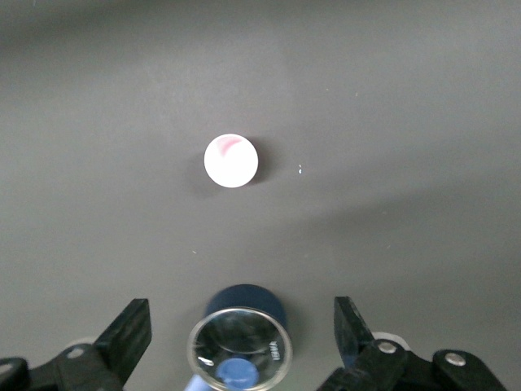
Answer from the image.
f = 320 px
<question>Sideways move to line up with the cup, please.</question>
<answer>To line the gripper up with the cup, it needs to move 3.8 centimeters left.</answer>
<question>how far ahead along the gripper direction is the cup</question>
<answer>Projected onto the approach axis, the distance from the fingertips to the cup comes to 32.0 centimeters.</answer>
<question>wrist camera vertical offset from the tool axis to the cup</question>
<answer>Measured in the wrist cam image, the cup's vertical distance from the end effector's aim line is 9.2 centimeters up.</answer>
